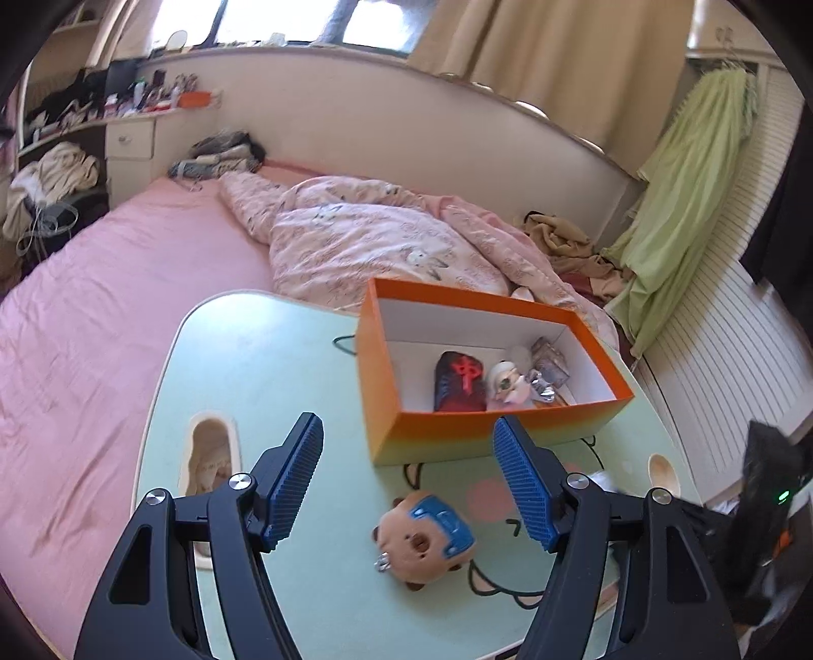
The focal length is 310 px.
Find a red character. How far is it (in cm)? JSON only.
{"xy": [460, 381], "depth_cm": 24.3}
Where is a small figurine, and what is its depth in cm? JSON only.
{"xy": [506, 384], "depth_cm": 25.8}
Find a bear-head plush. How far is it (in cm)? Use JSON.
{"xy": [425, 533], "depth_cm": 14.5}
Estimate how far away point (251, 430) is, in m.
0.188
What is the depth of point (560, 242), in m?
1.006
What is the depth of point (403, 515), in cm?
15.4
